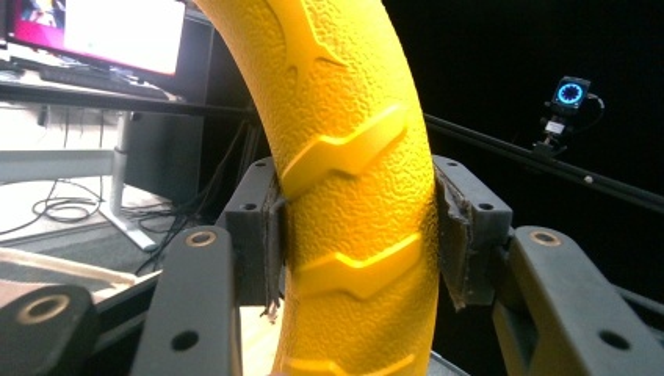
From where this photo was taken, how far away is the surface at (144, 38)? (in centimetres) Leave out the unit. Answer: 161.5
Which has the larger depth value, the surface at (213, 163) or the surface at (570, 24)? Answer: surface at (213, 163)
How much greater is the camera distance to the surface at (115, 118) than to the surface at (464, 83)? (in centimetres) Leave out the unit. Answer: 77.8
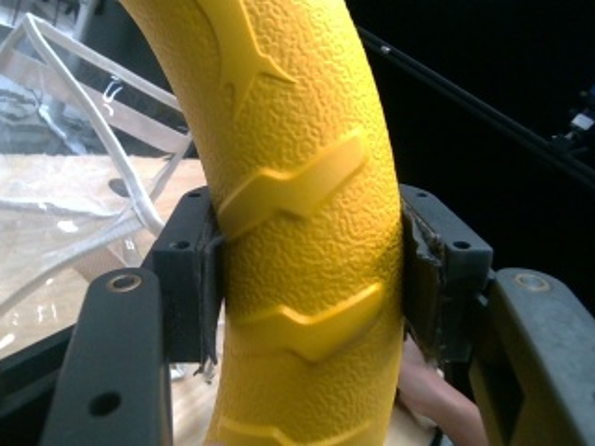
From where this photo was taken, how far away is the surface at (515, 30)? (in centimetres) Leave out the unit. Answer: 113.8
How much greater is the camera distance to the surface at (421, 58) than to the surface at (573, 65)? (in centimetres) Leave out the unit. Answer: 17.7
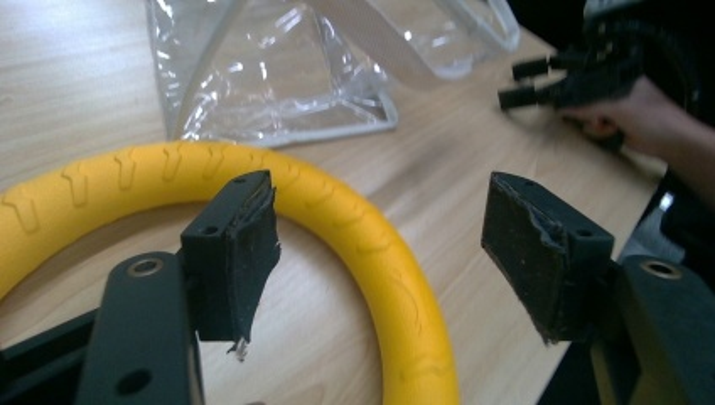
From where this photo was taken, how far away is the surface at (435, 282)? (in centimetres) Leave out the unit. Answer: 27.0
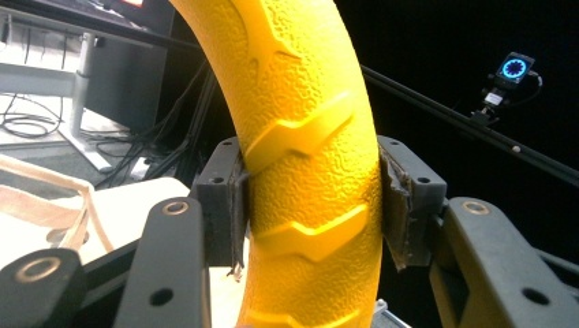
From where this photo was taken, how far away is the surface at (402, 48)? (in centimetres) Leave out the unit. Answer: 105.0
